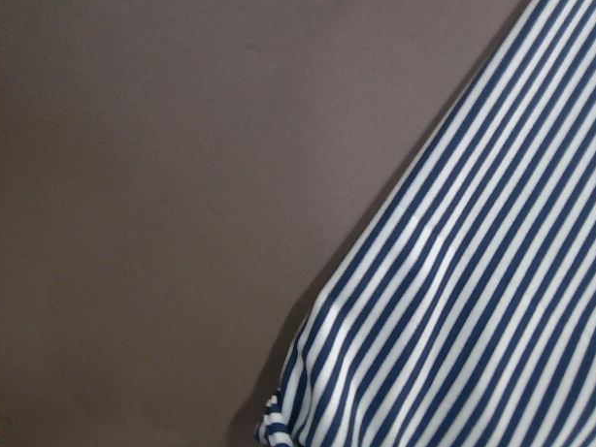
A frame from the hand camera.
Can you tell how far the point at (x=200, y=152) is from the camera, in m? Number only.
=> 0.174
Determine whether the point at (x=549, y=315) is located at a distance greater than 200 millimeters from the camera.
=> no
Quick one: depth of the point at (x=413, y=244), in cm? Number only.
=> 16.6
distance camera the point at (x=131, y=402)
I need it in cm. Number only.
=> 16.3
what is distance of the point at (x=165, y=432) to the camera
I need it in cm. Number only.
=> 16.1
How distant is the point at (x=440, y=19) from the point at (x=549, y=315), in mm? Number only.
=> 121
